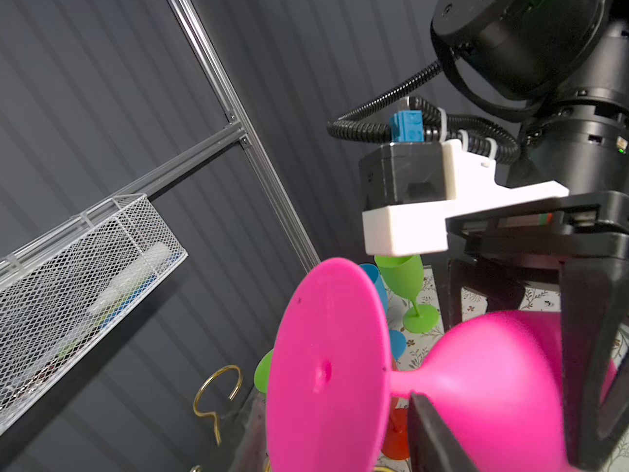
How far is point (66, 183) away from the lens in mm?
519

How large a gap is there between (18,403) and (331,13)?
708mm

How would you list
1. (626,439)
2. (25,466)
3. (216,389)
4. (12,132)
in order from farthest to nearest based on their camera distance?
(216,389) > (12,132) > (25,466) > (626,439)

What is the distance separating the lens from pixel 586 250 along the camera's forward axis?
120 millimetres

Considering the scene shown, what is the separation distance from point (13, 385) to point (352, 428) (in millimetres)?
431

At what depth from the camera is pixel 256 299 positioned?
0.82 metres

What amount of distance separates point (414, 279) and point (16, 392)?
0.55m

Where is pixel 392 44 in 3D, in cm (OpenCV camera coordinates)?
(15.2, -34.5, 61.2)

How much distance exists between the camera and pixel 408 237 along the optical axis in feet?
0.43

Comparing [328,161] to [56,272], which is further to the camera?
[328,161]

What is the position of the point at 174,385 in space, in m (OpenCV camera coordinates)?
(-0.252, 0.253, 0.618)

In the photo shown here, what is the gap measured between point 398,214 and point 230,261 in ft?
2.23

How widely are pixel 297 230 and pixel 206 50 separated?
0.47 m

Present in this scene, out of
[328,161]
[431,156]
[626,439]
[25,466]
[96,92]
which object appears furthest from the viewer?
[328,161]

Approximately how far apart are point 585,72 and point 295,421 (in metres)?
0.21

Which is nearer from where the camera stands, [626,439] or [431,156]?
[431,156]

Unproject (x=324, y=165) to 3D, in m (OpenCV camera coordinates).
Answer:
(0.029, -0.166, 0.819)

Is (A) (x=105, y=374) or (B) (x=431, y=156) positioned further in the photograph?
(A) (x=105, y=374)

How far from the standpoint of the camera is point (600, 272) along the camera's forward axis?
11.4 centimetres

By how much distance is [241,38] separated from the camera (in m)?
0.73

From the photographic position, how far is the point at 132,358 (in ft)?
1.86

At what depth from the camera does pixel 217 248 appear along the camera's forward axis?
2.436ft

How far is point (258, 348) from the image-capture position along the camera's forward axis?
802 millimetres
